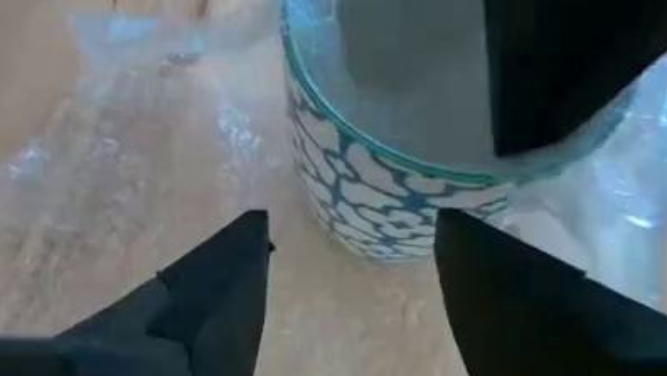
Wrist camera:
- How far away does the loose sheet @ 125,159 sit from the point where this was shot?
- 21.9 centimeters.
- How far away does the mug @ 393,159 sit from the point where this was shot?
- 12.0 centimeters.
- How far away does point 278,203 sit from the point where this was shot?
- 21.7 centimeters.
- How far away does point 258,93 sit from the point where this was shot?
- 23.7 centimeters.
- How far away does point 145,78 sit from the point where this was shot?
- 23.5 centimeters.
